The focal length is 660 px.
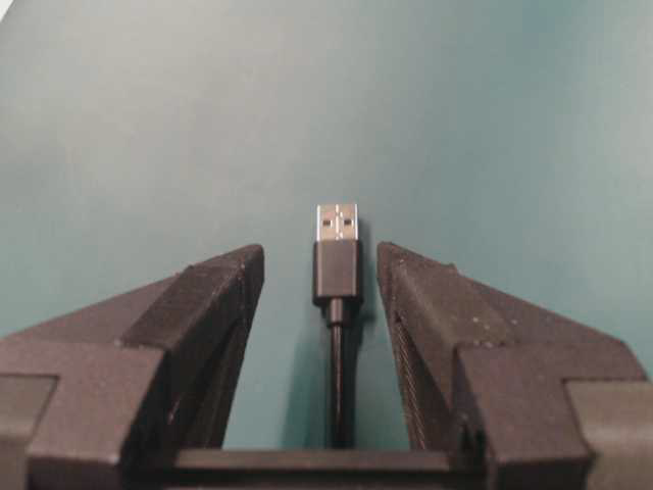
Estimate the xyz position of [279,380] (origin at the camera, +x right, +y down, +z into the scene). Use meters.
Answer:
(-0.011, 0.033, 0.171)

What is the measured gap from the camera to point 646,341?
0.507ft

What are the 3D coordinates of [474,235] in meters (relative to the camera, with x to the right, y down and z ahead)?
(0.042, -0.005, 0.180)

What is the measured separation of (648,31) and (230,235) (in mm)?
140

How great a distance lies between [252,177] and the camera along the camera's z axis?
20.9 centimetres

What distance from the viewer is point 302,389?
0.552 feet

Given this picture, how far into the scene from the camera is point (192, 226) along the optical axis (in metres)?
0.204

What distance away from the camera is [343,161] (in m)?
0.203

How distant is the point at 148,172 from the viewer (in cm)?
22.1

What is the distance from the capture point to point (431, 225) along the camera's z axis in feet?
0.607

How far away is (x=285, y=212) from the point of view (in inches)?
7.82

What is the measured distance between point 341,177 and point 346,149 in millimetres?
11

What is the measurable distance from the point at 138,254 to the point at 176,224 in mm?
15

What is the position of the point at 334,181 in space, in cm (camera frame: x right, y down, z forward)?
(0.4, -2.2, 20.0)

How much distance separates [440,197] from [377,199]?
18 mm

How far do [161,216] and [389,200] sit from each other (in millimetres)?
72

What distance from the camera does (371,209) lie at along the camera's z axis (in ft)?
0.630

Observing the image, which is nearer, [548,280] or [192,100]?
[548,280]
